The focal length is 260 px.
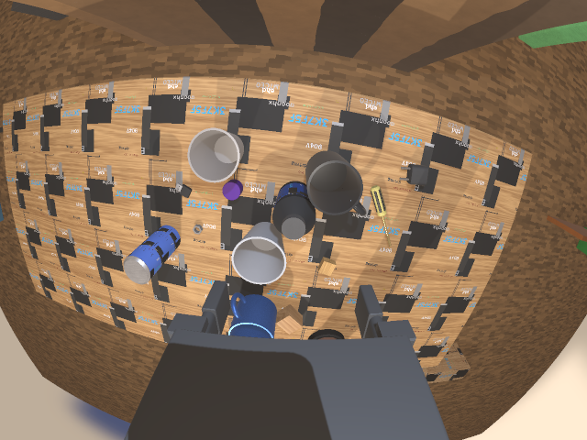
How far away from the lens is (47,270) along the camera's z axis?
21.31 inches

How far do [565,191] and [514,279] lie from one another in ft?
2.876

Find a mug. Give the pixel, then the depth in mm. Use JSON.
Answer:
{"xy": [334, 184], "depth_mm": 431}

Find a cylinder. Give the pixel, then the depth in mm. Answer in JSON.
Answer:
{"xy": [232, 189], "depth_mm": 418}

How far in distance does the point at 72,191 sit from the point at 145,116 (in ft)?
0.891

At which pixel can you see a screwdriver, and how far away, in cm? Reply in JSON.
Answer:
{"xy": [380, 206], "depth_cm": 42.8}

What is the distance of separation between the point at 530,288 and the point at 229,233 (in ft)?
8.633

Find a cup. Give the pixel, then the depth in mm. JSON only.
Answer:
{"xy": [260, 255], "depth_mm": 466}

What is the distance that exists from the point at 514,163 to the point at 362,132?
34.9 cm

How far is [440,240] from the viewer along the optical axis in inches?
18.46

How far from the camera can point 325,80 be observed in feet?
3.843

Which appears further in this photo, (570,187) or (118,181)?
(570,187)

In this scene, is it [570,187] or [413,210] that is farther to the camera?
[570,187]

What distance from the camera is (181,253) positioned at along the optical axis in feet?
1.616

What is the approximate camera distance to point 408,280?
0.503 metres

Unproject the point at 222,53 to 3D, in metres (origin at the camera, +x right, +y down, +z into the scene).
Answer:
(-0.365, -0.855, 1.123)

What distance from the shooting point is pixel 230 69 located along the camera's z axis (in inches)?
45.50

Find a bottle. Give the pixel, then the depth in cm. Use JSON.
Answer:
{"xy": [293, 211], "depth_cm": 33.5}

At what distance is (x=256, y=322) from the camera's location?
448mm

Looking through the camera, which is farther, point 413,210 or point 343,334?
point 343,334

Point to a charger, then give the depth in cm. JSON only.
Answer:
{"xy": [415, 174], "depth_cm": 39.9}

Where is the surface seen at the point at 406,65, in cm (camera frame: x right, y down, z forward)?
(54.1, -73.7, 101.8)

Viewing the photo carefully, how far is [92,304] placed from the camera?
1.874ft
